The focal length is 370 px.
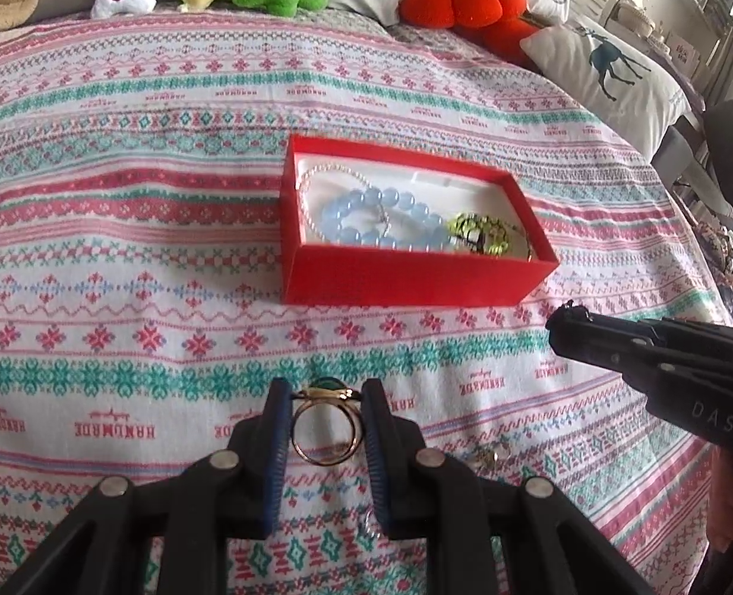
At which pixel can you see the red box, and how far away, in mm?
(402, 278), 207 mm

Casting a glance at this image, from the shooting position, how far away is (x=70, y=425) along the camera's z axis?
119 millimetres

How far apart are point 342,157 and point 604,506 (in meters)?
0.306

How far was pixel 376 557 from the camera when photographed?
145 mm

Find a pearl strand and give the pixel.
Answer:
[307,180]

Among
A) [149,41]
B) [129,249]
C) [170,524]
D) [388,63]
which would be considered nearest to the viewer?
[170,524]

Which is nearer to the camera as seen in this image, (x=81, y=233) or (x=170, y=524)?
(x=170, y=524)

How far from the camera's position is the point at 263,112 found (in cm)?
27.8

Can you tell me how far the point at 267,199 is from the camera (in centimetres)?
25.0

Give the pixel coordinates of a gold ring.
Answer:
[325, 430]

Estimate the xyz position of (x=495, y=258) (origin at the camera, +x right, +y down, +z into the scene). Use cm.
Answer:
(7.6, -2.3, 20.6)

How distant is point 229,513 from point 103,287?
0.530 feet

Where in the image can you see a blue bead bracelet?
(375, 218)

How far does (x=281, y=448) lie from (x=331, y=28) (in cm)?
49.5

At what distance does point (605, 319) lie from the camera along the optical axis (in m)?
0.161

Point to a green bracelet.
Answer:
(486,234)

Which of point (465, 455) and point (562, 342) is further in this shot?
point (465, 455)

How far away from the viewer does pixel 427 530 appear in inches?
2.55

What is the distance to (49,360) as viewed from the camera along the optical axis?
0.126 m

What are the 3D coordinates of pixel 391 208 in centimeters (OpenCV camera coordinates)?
(1.6, -5.5, 22.0)

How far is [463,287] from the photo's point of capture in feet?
0.748

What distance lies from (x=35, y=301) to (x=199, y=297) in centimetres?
9.9

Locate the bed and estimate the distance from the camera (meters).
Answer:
[42, 221], 0.162 meters
